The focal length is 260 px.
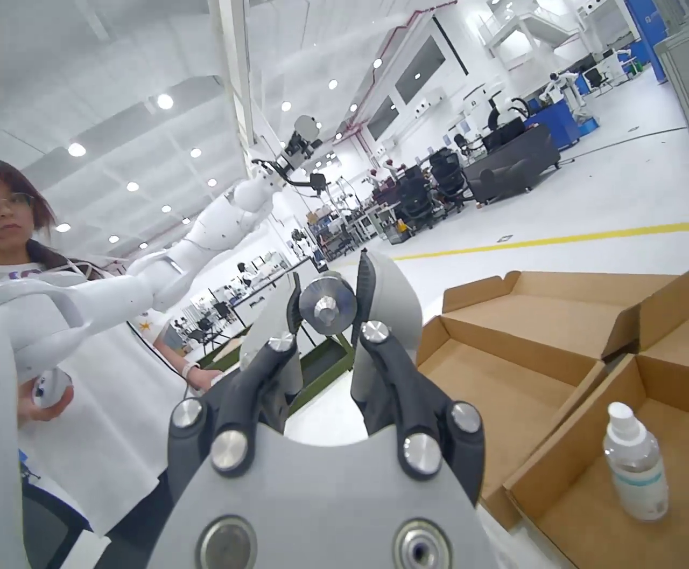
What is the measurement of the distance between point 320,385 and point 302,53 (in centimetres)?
522.3

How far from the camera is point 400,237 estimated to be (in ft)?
16.260

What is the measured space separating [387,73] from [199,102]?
4553 mm

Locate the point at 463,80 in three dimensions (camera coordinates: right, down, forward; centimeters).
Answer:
(275.5, -408.5, 501.0)

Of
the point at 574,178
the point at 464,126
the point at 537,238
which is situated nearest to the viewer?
the point at 537,238

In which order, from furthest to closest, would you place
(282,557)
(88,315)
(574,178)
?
(574,178) → (88,315) → (282,557)

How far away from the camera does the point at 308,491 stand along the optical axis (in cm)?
5.2

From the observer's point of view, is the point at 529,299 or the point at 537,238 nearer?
the point at 529,299

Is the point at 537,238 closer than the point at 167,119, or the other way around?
the point at 537,238

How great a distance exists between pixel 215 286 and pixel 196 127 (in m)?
3.421

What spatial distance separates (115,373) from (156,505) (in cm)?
28.8

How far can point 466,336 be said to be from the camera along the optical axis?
1.676 feet

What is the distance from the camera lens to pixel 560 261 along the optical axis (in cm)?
149.6

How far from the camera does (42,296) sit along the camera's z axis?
329mm

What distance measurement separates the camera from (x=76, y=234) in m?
5.186

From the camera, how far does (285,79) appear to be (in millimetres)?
4604

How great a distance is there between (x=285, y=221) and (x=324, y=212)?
3.520 ft

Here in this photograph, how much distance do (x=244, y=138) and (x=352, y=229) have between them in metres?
3.242

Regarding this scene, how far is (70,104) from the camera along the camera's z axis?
118.22 inches

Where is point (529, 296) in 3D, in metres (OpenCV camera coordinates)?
(0.439, 0.042, 0.543)

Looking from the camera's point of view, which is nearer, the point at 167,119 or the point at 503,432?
the point at 503,432

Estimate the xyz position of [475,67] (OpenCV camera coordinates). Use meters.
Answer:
(2.897, -4.203, 4.793)

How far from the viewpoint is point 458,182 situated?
4.197m
